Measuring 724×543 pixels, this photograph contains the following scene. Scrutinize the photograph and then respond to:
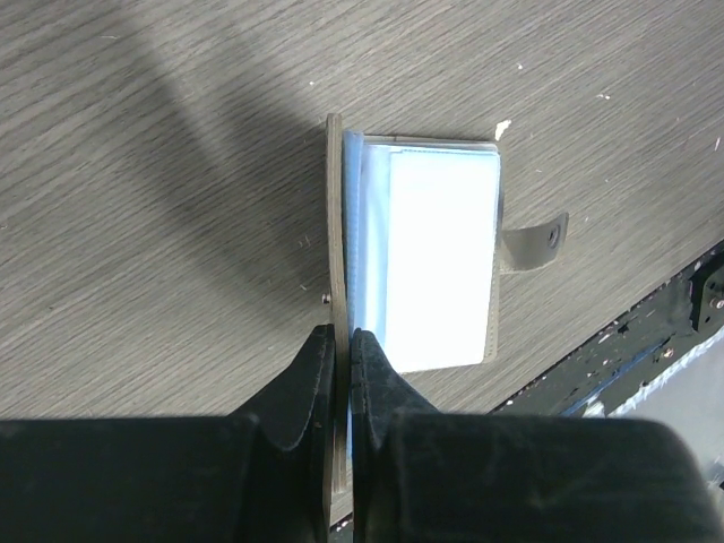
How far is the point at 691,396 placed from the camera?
498 mm

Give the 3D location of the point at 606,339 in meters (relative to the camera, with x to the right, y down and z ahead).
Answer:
(0.182, 0.051, 0.368)

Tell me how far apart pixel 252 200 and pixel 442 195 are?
7.5 cm

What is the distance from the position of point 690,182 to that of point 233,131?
30.2 centimetres

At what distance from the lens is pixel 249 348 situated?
0.219m

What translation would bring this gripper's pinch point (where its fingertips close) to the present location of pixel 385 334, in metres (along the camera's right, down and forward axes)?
(0.017, 0.008, 0.059)

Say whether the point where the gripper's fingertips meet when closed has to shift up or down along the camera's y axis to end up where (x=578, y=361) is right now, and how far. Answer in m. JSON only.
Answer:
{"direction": "down", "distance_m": 0.047}

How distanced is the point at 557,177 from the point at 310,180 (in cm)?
14.1

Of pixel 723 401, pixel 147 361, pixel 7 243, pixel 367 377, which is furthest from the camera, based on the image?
pixel 723 401

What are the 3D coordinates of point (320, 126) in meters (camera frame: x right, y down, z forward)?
(-0.016, -0.055, 0.186)

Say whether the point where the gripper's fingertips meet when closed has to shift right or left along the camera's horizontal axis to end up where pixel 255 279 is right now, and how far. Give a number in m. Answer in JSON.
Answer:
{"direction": "left", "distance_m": 0.037}

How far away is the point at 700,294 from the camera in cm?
38.7

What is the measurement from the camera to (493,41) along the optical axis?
0.205m

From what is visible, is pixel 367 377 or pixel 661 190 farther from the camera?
pixel 661 190

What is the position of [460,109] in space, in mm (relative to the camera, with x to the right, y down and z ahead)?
(43, -70, 212)

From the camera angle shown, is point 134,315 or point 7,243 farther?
point 134,315

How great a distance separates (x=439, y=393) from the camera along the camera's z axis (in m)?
0.301

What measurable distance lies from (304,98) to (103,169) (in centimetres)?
7.4

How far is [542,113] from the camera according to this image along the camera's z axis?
0.235 m

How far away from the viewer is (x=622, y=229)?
0.311 meters

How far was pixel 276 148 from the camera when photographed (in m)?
0.182

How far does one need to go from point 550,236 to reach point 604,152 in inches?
2.10

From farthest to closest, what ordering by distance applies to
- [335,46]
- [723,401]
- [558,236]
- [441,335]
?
1. [723,401]
2. [558,236]
3. [441,335]
4. [335,46]

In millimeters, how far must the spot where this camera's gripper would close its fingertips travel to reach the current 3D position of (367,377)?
51

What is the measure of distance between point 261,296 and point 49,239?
8.2 centimetres

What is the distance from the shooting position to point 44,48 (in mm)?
136

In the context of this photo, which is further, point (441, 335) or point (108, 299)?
point (441, 335)
